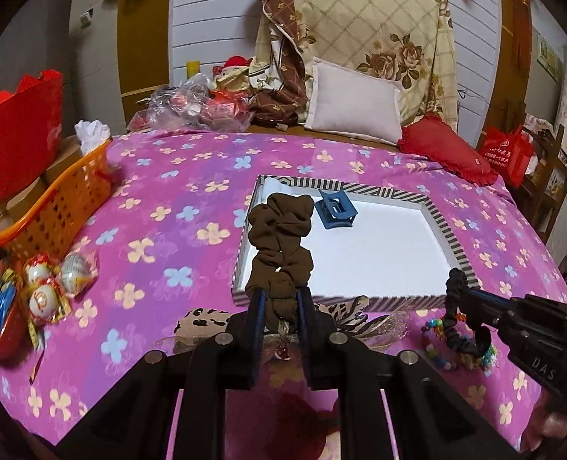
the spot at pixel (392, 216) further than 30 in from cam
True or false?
false

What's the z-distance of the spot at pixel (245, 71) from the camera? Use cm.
78.8 cm

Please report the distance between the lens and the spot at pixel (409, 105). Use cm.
84.2 cm

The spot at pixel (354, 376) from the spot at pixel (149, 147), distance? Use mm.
668 mm

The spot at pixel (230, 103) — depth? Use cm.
74.5 cm

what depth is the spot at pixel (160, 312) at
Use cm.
22.8 cm

